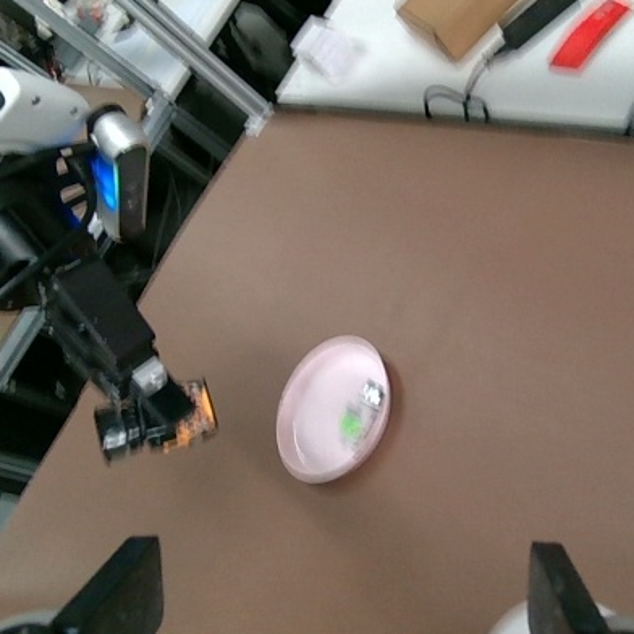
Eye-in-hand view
What side-to-side motion aligns the claw with the orange switch (millimetres)?
Answer:
left by 131 millimetres
Teleop check — nudging the hand 200 millimetres forward, would it still be short of the orange switch? Yes or no?
Answer:
yes
